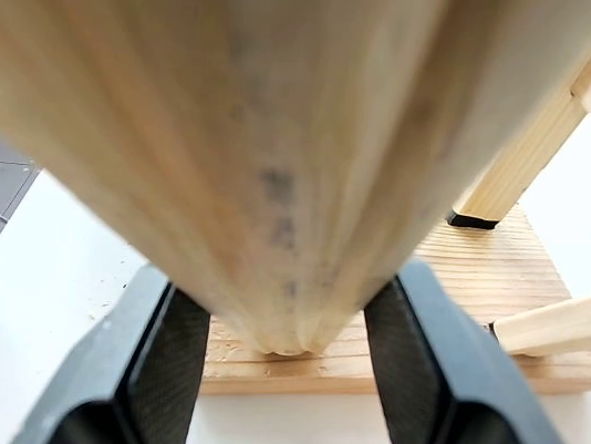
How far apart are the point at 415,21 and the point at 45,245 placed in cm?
23.5

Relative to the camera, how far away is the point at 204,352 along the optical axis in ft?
0.277

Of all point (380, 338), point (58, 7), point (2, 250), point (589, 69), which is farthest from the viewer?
point (2, 250)

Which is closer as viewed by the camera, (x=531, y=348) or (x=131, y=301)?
(x=131, y=301)

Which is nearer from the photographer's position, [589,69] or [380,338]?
[380,338]

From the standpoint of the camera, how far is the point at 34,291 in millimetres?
184

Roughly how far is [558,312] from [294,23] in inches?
6.34

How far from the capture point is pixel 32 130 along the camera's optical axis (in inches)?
1.59

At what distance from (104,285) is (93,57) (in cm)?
18.3

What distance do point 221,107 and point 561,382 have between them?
20.2 cm

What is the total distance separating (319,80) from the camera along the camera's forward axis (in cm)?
3.7

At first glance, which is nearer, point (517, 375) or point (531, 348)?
point (517, 375)

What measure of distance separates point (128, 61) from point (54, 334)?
0.186 metres

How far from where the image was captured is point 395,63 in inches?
1.44

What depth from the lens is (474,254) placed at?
0.200 m

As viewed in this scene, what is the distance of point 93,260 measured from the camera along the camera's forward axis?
19.7cm

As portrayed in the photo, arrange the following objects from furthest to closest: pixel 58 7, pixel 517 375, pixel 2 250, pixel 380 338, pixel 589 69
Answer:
pixel 2 250 > pixel 589 69 > pixel 380 338 > pixel 517 375 > pixel 58 7

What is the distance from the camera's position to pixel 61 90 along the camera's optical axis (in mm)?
37

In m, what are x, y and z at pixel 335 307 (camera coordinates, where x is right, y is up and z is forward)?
(0.009, -0.019, 0.075)

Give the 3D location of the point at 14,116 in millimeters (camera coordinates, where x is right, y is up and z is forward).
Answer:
(-32, 12, 39)

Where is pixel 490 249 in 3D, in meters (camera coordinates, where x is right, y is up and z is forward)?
(0.119, -0.017, 0.203)

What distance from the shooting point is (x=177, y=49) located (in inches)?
1.38
